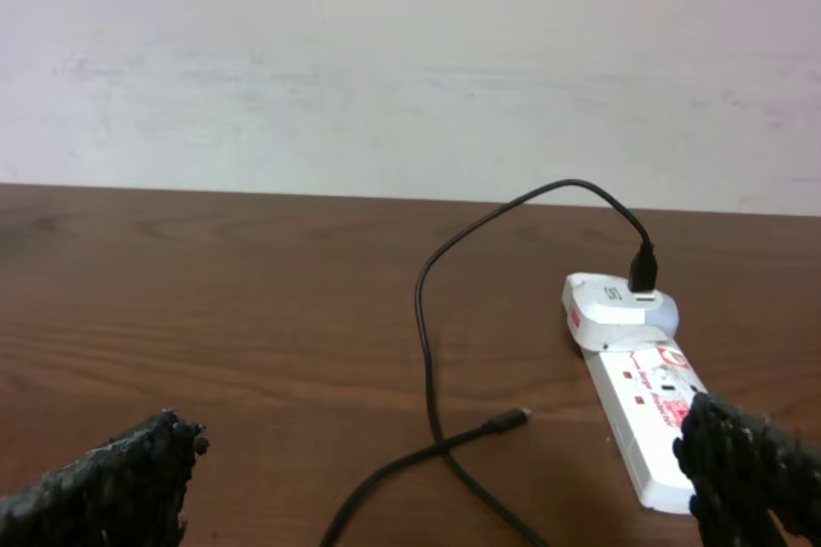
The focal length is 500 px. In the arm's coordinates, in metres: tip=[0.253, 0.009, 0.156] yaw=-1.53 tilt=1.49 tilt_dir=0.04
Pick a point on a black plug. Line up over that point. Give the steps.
Black plug: pixel (643, 271)
Going straight down, the gripper lands: below the picture
Offset right in the picture ≈ 0.152 m
Offset up in the picture ≈ 0.230 m
Picture right, in the arm's axes = (cos(yaw), sin(yaw)) = (cos(-1.53), sin(-1.53)) = (0.041, -0.999)
Picture up, in the arm's axes = (-sin(yaw), cos(yaw)) = (0.999, 0.041)
Move = offset right × picture right + offset up × picture up = 0.152 × (0.041, -0.999) + 0.230 × (0.999, 0.041) = (0.236, -0.142) m
Goal = tip + move = (0.253, 0.009) + (0.236, -0.142) = (0.489, -0.133) m
Distance to move = √(0.236² + (-0.142)²) = 0.275 m
Lined up before moving (within 0.02 m)? 0.275 ≥ 0.02, so no
